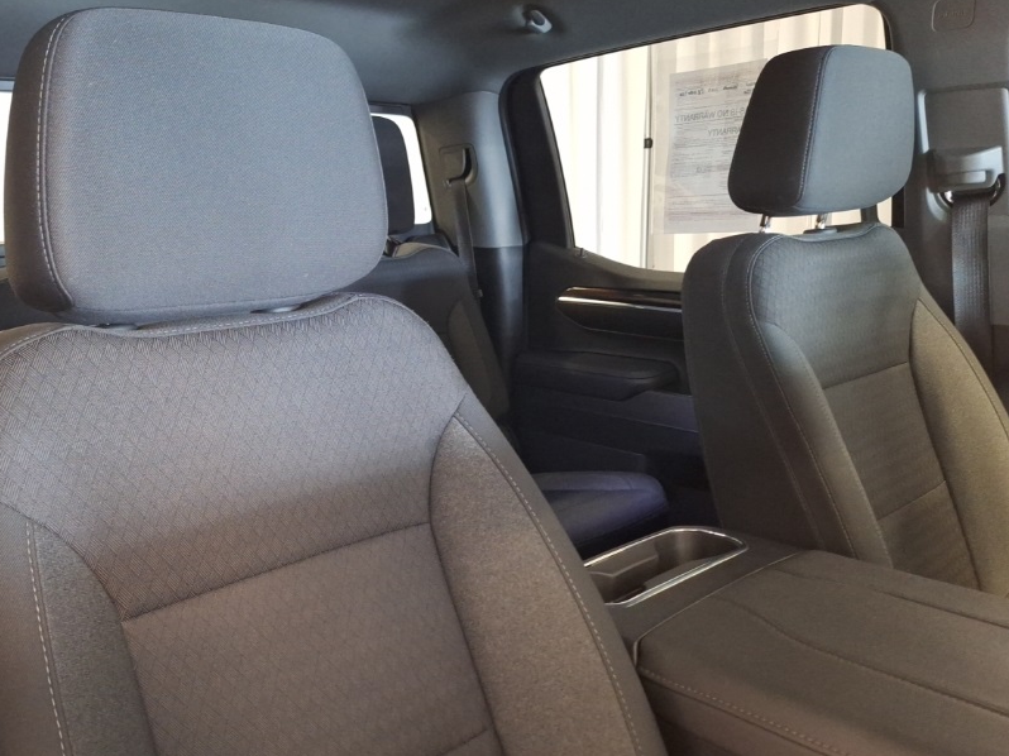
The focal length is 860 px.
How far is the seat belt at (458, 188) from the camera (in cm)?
194.6
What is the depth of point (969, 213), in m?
1.188
